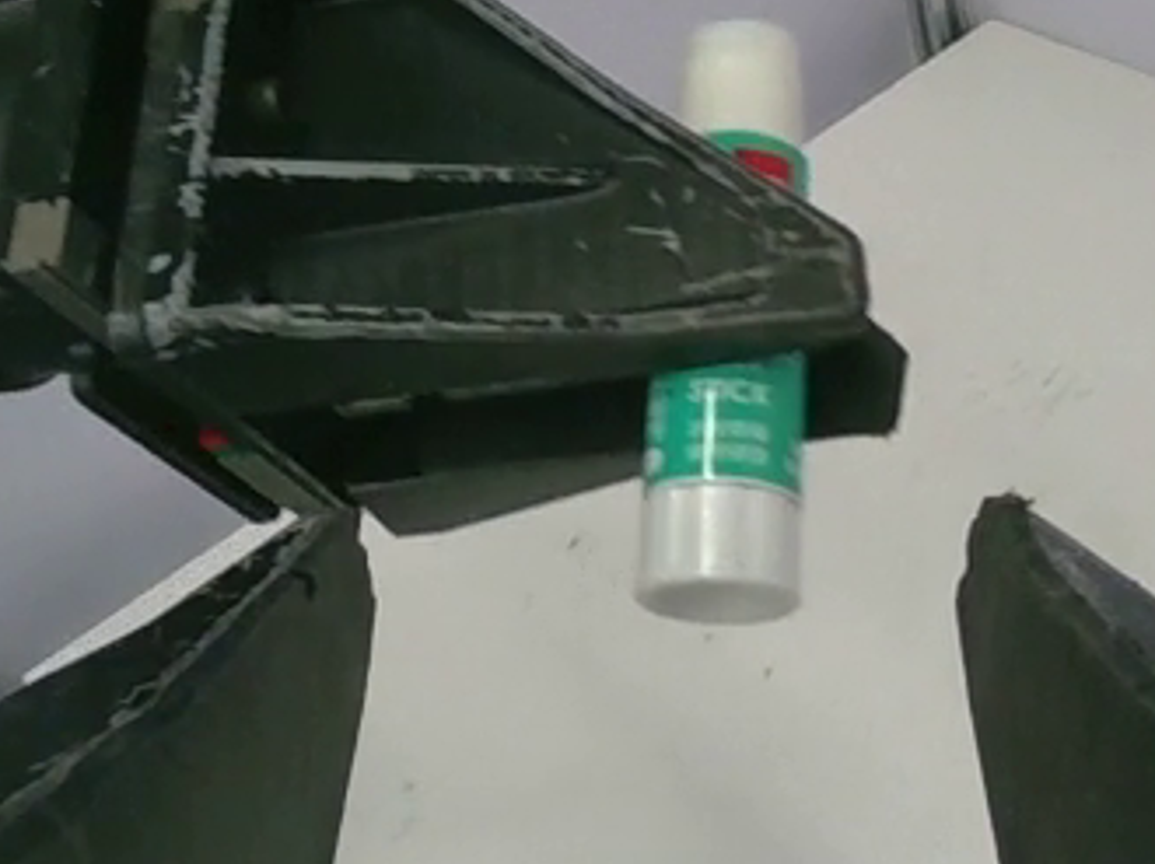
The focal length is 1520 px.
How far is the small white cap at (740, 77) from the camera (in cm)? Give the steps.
Physical size ≈ 1.5 cm
Opposite edges: (688, 71), (799, 84)
Size in pixels = sqrt((799 - 688)^2 + (84 - 71)^2) = 112 px
Depth = focal length * physical size / size in pixels = 1520 * 1.5 / 112 = 20.4 cm
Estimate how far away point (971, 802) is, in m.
0.580
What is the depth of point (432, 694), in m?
0.697
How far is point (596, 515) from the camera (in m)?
0.752
